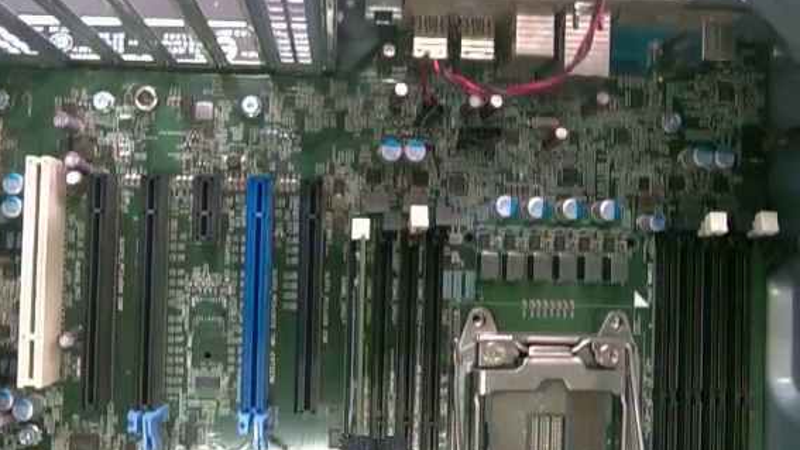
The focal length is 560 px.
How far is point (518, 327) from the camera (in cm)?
22.4
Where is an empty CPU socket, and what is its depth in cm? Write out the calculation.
Pixel: (546, 430)
Edges: (458, 411), (635, 418)
Apparent span = √((635 - 458)² + (418 - 411)²) = 177 px
Actual span ≈ 7.3 cm
Depth = focal length · actual span / apparent span = 560 · 7.3 / 177 = 23.1 cm
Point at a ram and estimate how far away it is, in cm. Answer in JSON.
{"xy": [357, 340], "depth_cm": 22.0}
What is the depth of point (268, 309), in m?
0.219
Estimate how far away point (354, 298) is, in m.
0.221
